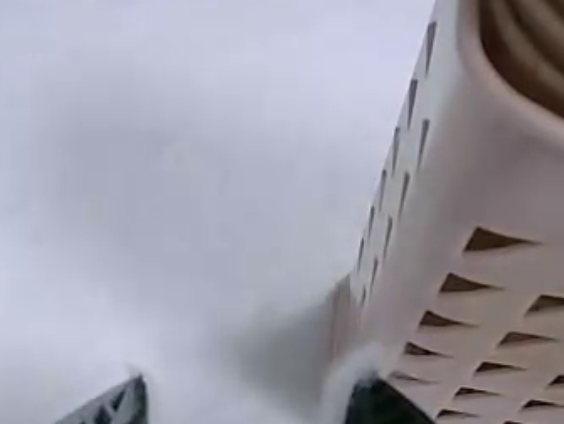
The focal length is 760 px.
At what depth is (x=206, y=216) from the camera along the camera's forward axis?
0.931 ft

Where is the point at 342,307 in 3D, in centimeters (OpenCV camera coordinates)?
(2.0, 3.2, 25.9)

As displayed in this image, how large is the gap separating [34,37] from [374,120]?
0.500 ft

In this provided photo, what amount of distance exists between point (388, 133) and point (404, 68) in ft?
0.126

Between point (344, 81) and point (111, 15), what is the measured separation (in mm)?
109

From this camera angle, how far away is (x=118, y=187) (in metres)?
0.288

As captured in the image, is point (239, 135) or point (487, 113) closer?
point (487, 113)

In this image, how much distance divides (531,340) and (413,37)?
0.717 ft

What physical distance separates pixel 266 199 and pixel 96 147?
7.2 centimetres

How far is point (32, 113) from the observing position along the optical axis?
0.307 meters

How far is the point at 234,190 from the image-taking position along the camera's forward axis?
0.958 ft

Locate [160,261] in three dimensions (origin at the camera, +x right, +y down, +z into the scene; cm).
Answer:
(-4.3, 1.8, 27.1)

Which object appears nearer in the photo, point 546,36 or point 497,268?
point 546,36

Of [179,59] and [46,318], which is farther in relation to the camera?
[179,59]

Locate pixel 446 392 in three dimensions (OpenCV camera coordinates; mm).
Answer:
(38, 42, 182)

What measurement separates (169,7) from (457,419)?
0.232 metres

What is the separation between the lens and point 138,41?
33.6 cm

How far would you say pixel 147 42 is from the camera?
0.335 m

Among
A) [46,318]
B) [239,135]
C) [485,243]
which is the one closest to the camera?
[485,243]

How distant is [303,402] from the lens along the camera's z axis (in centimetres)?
24.4

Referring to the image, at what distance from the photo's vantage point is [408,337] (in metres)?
0.164

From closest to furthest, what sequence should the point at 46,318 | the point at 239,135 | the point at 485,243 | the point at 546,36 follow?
1. the point at 546,36
2. the point at 485,243
3. the point at 46,318
4. the point at 239,135

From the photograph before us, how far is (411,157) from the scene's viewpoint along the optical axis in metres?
0.147
